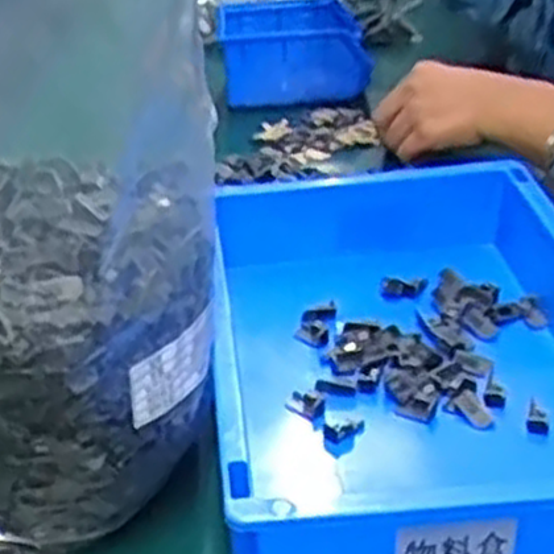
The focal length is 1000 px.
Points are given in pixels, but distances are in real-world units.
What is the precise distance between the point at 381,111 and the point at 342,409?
39.1cm

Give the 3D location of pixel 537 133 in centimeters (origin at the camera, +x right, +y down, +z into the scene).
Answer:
(18.7, -10.2, 77.1)

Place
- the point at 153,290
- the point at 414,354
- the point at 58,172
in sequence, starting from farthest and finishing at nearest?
the point at 414,354
the point at 58,172
the point at 153,290

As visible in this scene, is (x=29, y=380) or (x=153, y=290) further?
(x=153, y=290)

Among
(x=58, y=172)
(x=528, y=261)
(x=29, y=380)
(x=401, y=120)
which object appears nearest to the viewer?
(x=29, y=380)

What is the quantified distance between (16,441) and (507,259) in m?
0.367

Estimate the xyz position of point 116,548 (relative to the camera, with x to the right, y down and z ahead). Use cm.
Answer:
(-7.7, 13.2, 47.5)

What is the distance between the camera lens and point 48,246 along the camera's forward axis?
0.438 metres

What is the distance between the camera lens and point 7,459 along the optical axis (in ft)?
1.364

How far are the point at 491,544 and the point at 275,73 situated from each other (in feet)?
2.149

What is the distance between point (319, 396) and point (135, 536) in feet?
0.426

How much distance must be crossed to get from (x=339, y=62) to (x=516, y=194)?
356 millimetres

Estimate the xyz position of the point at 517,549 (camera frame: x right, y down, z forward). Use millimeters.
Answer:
(101, 115, 433)

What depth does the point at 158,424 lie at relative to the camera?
1.467ft

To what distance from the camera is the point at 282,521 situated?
39.9 centimetres

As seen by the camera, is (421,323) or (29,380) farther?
(421,323)

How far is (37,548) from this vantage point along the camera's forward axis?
1.487ft

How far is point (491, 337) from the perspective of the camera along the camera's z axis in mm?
597

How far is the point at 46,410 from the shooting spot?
1.302 feet

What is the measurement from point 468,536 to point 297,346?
19.3cm

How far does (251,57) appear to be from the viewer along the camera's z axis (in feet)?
3.238

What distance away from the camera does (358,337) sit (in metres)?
0.590

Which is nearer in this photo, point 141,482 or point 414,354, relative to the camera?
point 141,482
